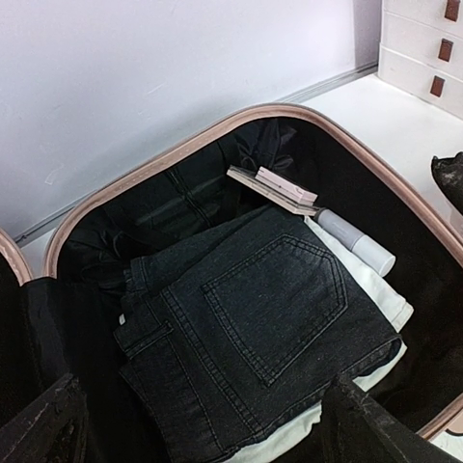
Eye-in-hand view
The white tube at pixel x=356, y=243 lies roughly 31.3 centimeters from the fingertips.
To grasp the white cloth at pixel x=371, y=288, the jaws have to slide right.
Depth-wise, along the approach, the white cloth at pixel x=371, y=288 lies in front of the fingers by 20.0 centimeters.
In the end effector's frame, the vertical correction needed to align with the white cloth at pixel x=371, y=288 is 11.1 centimeters down.
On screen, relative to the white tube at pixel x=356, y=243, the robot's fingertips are lower.
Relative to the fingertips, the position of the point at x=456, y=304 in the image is higher.
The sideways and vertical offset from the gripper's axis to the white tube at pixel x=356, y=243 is 17.1 centimeters right and 8.1 centimeters down.
